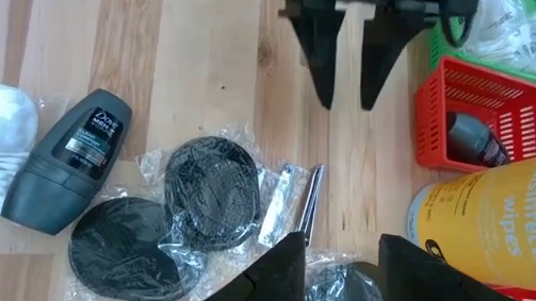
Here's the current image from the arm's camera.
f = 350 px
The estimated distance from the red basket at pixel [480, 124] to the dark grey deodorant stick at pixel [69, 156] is 37.0 cm.
